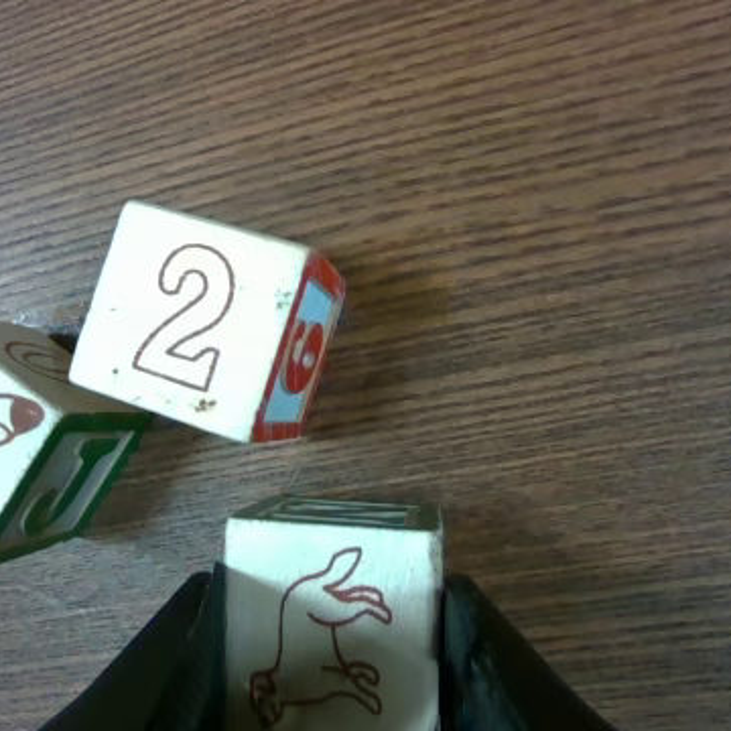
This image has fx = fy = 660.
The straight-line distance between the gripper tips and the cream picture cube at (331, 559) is 0.5 in.
